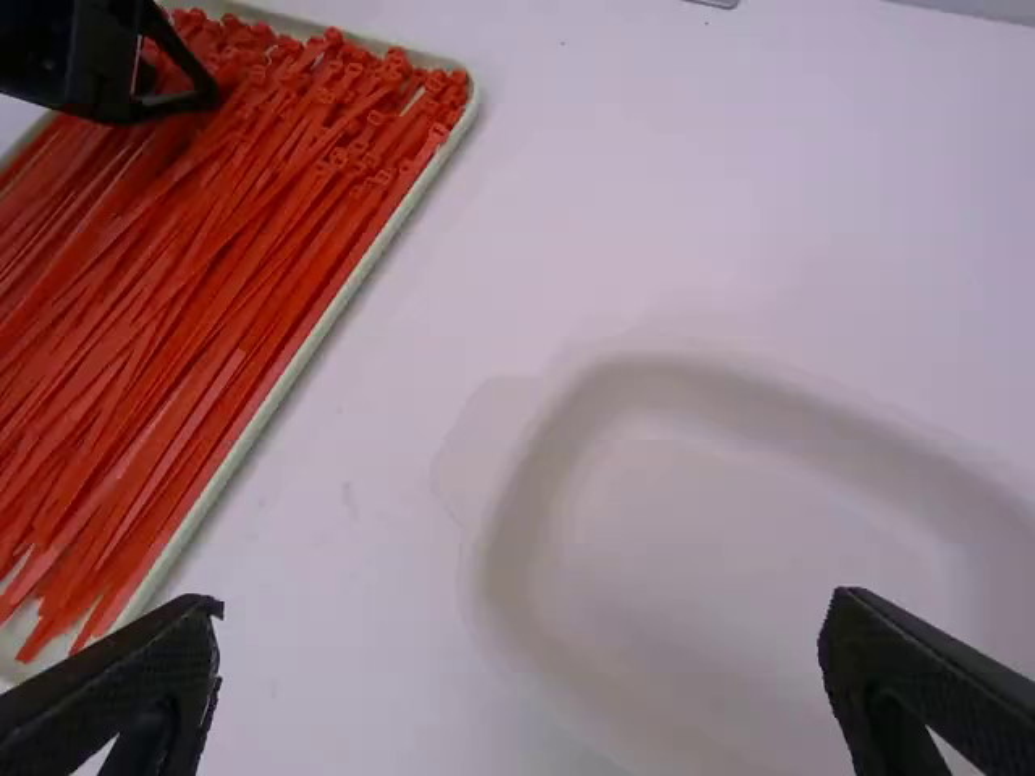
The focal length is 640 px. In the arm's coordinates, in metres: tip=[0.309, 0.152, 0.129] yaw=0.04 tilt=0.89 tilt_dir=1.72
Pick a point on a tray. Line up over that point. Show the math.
Tray: at (20, 626)
Going straight down, the gripper lands at: (583, 662)
Gap right in the image ≈ -0.242 m
Gap up in the image ≈ 0.017 m
Image right, in the arm's axes = (cos(yaw), sin(yaw)) = (cos(0.04), sin(0.04)) = (0.999, 0.040)
Image up, in the arm's axes = (-sin(yaw), cos(yaw)) = (-0.040, 0.999)
Move = gap right × image right + gap up × image up = -0.242 × (0.999, 0.040) + 0.017 × (-0.040, 0.999) = (-0.242, 0.007) m
New position = tip + move = (0.309, 0.152) + (-0.242, 0.007) = (0.067, 0.159) m
Length of the move = √((-0.242)² + 0.007²) = 0.242 m
Lined up already (within 0.02 m)? 0.242 ≥ 0.02, so no
